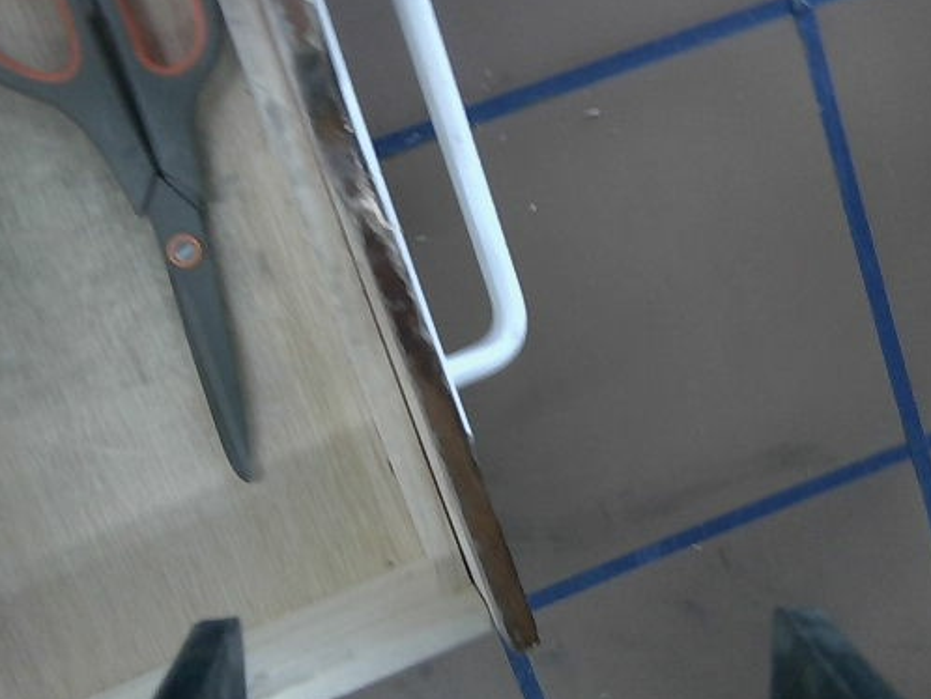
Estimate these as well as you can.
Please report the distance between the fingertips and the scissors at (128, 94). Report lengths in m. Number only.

0.199

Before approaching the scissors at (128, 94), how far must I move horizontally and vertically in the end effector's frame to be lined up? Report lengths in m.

left: 0.109; up: 0.116

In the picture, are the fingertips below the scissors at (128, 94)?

yes

